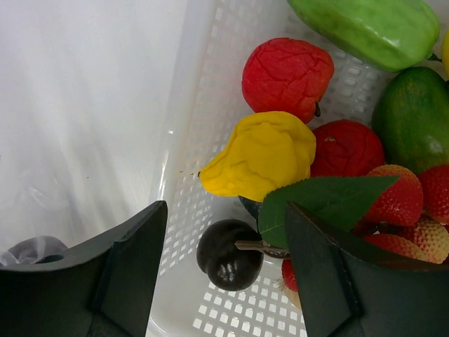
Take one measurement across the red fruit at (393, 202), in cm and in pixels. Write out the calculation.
Physical size ~ 3.6 cm
Endpoints: (392, 224), (397, 165)
Size in pixels = sqrt((397 - 392)**2 + (224 - 165)**2) = 59 px
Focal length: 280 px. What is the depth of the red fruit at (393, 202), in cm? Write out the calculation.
Distance from the camera = focal length * physical size / size in pixels = 280 * 3.6 / 59 = 17.1 cm
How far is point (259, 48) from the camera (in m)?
0.198
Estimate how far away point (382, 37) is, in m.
0.184
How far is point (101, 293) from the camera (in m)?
0.073
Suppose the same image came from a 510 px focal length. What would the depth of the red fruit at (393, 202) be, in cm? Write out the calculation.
Distance from the camera = focal length * physical size / size in pixels = 510 * 3.6 / 59 = 31.1 cm
